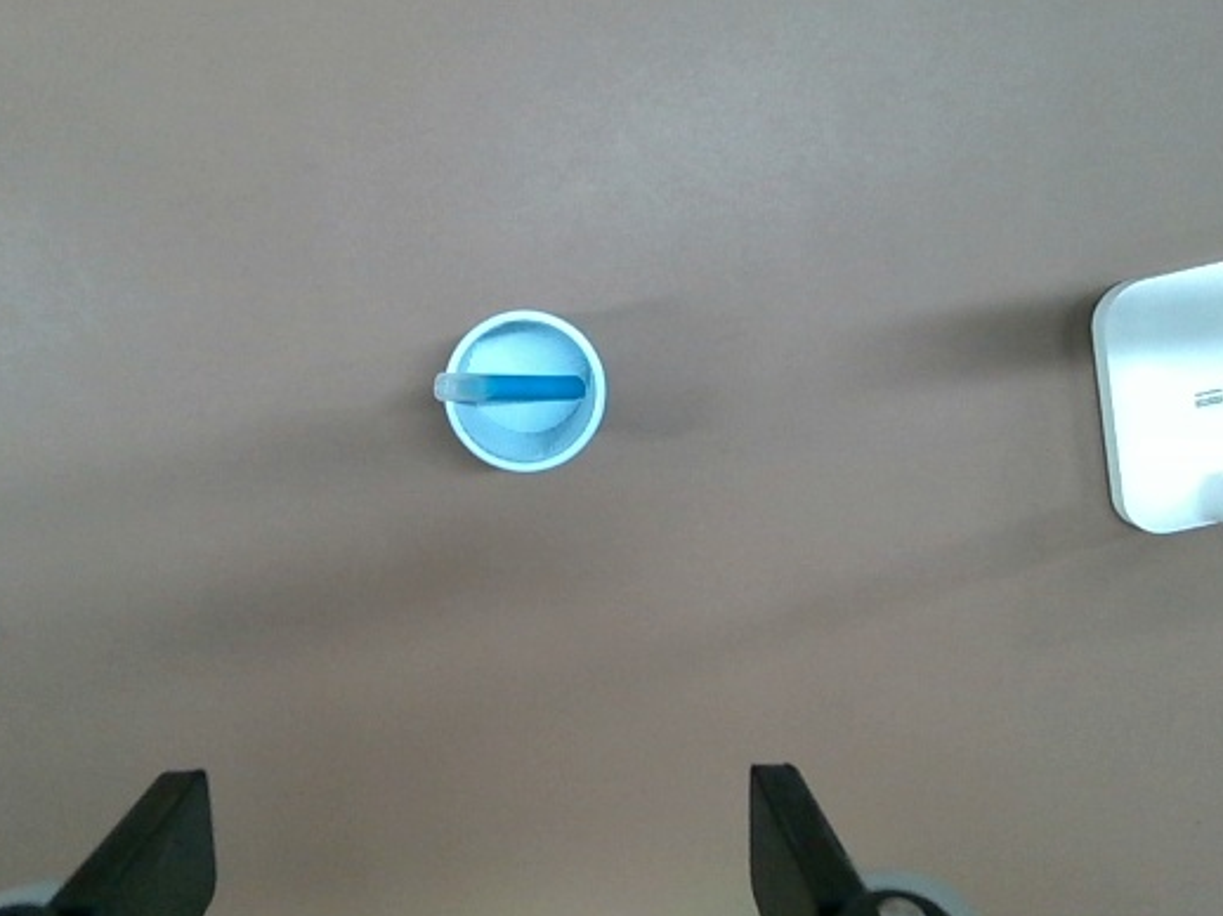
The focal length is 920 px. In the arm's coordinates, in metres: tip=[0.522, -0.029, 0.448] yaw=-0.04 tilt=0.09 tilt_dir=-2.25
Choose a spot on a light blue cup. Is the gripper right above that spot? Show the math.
Light blue cup: at (527, 435)
Where the gripper would land: (555, 413)
Error right in the image ≈ -0.017 m
Error up in the image ≈ -0.014 m
Image right, in the arm's axes = (cos(yaw), sin(yaw)) = (cos(-0.04), sin(-0.04)) = (0.999, -0.040)
Image up, in the arm's axes = (-sin(yaw), cos(yaw)) = (0.040, 0.999)
Move = error right · image right + error up · image up = -0.017 · (0.999, -0.040) + (-0.014) · (0.040, 0.999) = (-0.018, -0.013) m
Target = tip + move = (0.522, -0.029) + (-0.018, -0.013) = (0.504, -0.042) m
Length of the move = √((-0.018)² + (-0.013)²) = 0.022 m
Lined up (within 0.02 m)? 0.022 ≥ 0.02, so no
